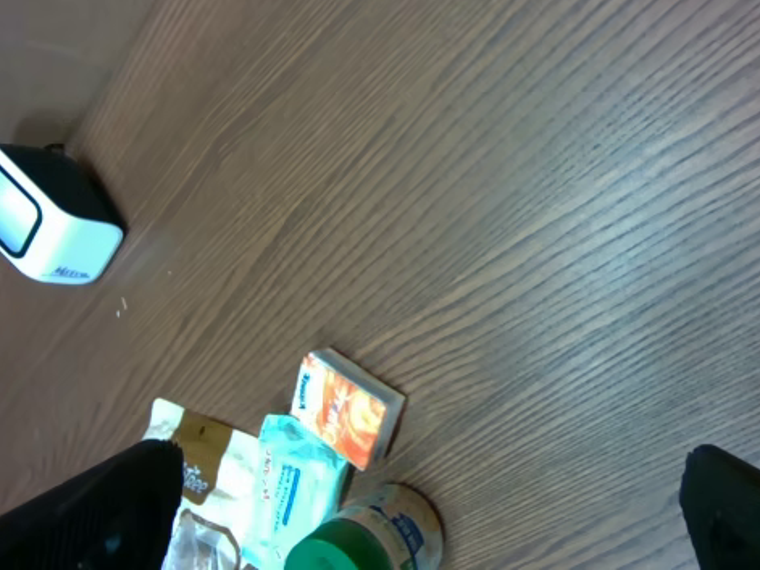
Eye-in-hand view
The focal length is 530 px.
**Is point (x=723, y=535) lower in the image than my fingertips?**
Yes

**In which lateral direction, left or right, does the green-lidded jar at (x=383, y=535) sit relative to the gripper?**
Left

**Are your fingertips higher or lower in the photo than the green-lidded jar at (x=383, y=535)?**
Higher

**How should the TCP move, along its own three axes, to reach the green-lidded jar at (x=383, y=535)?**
31 mm left / 197 mm down / 146 mm forward

